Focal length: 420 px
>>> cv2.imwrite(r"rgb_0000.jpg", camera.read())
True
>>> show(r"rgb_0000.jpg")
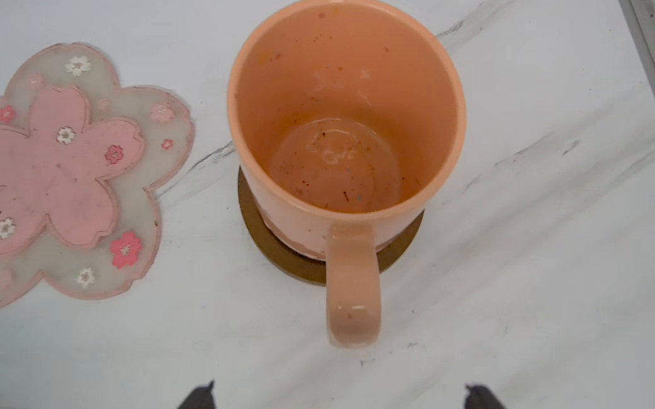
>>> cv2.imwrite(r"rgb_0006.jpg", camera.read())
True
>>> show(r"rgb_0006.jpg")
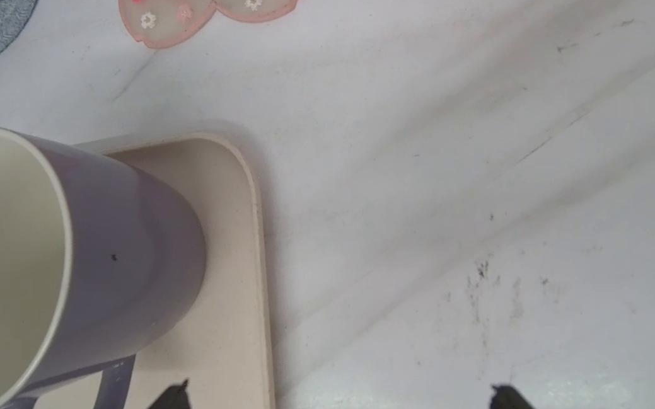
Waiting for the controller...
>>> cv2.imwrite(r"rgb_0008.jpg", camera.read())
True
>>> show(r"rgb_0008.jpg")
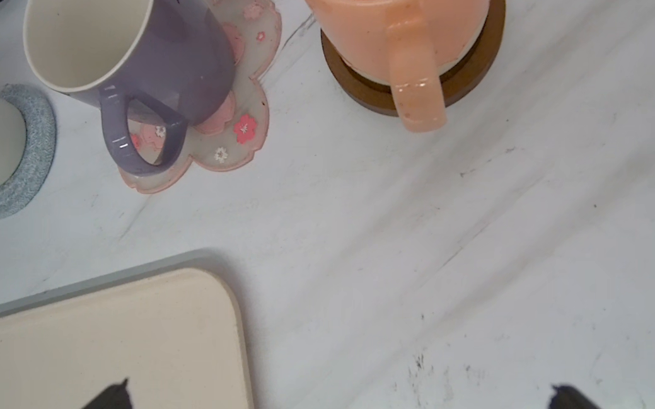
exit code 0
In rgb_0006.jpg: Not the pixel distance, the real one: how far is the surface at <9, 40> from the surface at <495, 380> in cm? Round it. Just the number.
33
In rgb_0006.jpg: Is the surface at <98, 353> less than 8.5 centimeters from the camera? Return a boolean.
False
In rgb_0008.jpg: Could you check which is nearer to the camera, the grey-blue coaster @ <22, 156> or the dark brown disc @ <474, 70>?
dark brown disc
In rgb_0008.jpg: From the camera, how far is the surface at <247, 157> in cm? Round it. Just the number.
28
